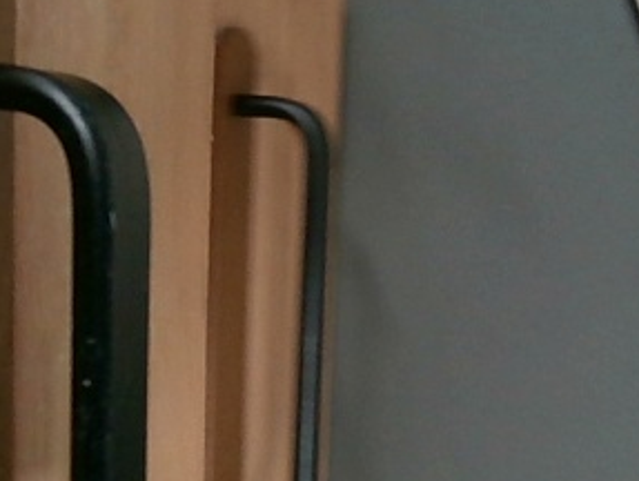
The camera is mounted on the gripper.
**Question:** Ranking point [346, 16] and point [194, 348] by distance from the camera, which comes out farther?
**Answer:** Point [346, 16]

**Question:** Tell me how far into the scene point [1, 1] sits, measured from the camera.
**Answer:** 15.0cm

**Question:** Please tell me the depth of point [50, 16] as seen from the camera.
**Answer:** 16.8cm

